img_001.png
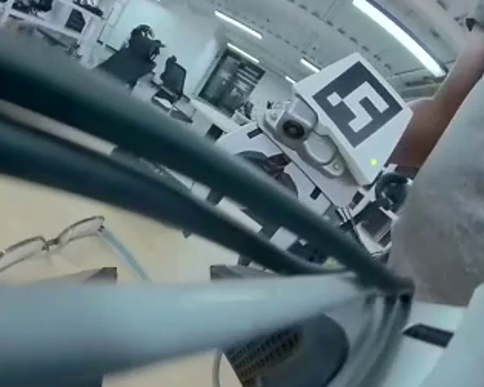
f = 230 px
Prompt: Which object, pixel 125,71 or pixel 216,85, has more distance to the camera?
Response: In terms of distance to the camera, between pixel 125,71 and pixel 216,85 the larger belongs to pixel 216,85.

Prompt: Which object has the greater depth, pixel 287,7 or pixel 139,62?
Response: Depth comparison of pixel 287,7 and pixel 139,62: the farther is pixel 287,7.

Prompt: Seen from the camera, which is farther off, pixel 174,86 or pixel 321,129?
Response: Between pixel 174,86 and pixel 321,129, the more distant from the lens is pixel 174,86.

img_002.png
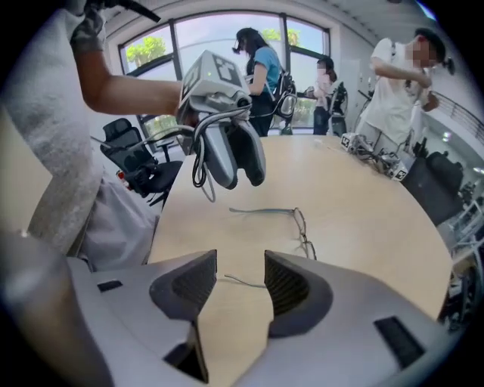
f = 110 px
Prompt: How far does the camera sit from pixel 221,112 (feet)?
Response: The depth at pixel 221,112 is 0.4 feet.

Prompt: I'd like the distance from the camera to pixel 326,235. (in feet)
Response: Pixel 326,235 sits 0.7 feet from the camera.

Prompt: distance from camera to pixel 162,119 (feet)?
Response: Looking through the camera, pixel 162,119 is about 5.6 feet away.

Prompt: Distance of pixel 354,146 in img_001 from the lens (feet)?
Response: The depth at pixel 354,146 in img_001 is 0.6 feet.

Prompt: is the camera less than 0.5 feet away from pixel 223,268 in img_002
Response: No.

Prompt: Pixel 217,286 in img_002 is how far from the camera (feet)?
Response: Looking through the camera, pixel 217,286 in img_002 is about 0.5 feet away.

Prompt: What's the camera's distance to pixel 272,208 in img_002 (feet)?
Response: The camera is separated from pixel 272,208 in img_002 by 0.9 feet.

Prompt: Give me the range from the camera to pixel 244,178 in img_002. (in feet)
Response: Pixel 244,178 in img_002 appears at a camera distance of 1.2 feet.

